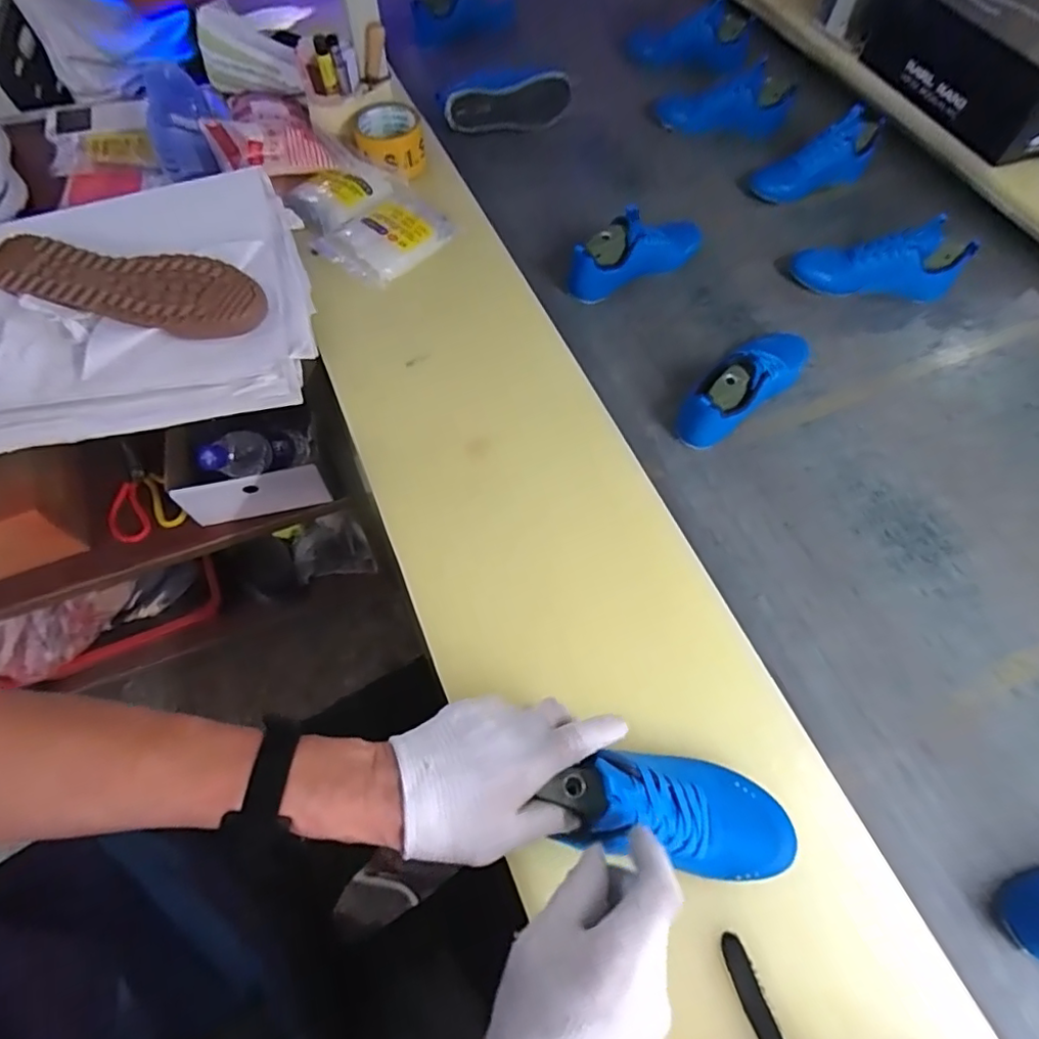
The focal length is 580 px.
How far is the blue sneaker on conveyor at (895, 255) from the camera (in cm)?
82.6
